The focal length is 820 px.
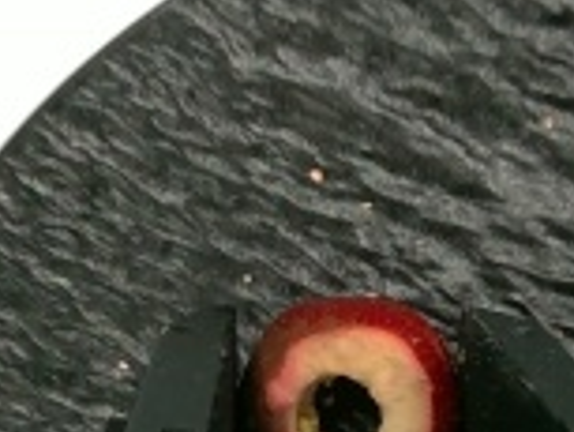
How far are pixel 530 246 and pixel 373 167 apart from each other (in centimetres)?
2.5

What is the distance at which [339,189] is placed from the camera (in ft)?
0.39

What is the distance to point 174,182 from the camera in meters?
0.12

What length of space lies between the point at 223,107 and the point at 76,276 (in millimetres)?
34

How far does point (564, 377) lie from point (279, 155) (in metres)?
0.06

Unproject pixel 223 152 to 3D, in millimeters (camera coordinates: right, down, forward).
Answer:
(-9, -9, 122)

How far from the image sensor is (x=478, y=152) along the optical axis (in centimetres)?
11.6

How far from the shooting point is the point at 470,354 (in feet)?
0.30

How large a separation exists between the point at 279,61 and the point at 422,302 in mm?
40

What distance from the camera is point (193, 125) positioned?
0.404 feet

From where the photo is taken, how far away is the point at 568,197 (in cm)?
11.2

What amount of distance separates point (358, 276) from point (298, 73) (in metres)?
0.03

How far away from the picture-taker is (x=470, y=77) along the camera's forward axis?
4.58 inches

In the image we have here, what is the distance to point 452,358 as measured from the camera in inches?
3.77

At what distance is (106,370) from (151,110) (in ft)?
0.13

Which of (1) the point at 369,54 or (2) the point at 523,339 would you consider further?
(1) the point at 369,54

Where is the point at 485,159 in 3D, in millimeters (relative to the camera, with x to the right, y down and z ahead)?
(28, -8, 115)

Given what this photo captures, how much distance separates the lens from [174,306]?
12.2 cm

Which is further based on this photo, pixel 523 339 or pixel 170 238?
pixel 170 238

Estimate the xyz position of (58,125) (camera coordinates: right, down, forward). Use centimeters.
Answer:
(-3.4, -1.3, 12.4)

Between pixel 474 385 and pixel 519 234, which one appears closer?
pixel 474 385
